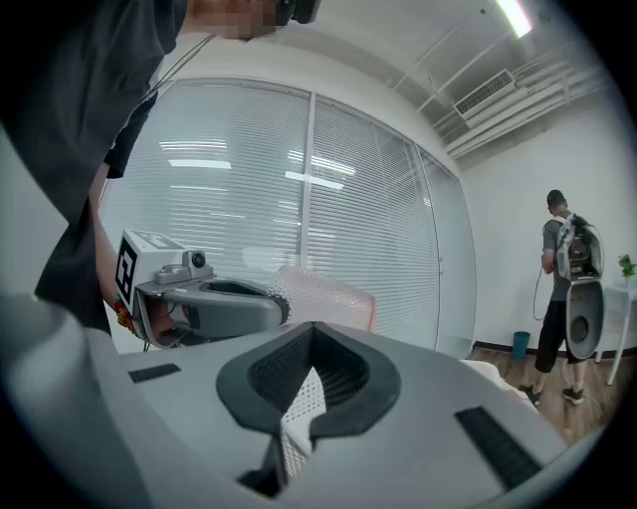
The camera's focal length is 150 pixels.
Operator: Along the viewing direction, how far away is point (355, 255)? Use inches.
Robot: approx. 28.9 in
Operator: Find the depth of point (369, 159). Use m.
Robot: approx. 0.893 m
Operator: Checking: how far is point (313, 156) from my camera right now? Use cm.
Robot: approx. 74.1 cm
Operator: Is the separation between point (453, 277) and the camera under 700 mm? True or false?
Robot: false
